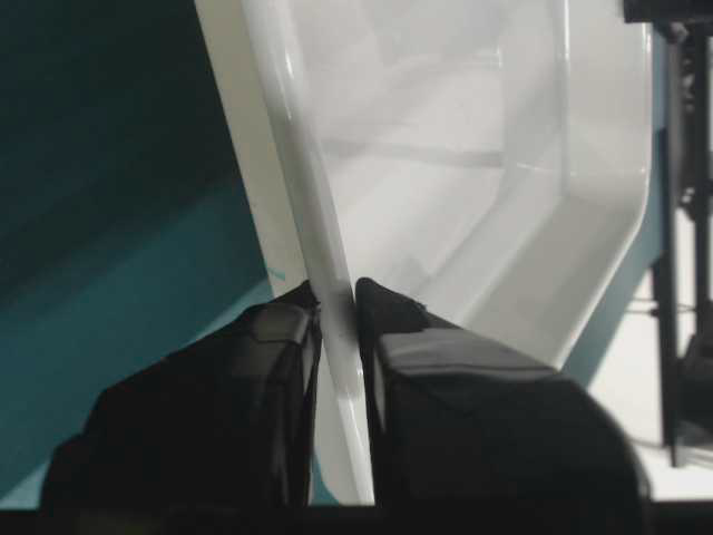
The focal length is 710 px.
Which is closer: point column 98, row 370, point column 20, row 182?
Options: point column 98, row 370 | point column 20, row 182
point column 20, row 182
Estimate depth: point column 127, row 157.
Options: 41 centimetres | 19 centimetres
19 centimetres
I need to know: is point column 127, row 109 over 9 centimetres from the camera?
Options: No | Yes
Yes
I need the actual distance from point column 127, row 157 to point column 213, row 161, not the on-screen one.
Options: 5 centimetres | 3 centimetres
3 centimetres
how far away is point column 136, row 282 from the camera in this shot
Options: 35 centimetres | 20 centimetres
20 centimetres
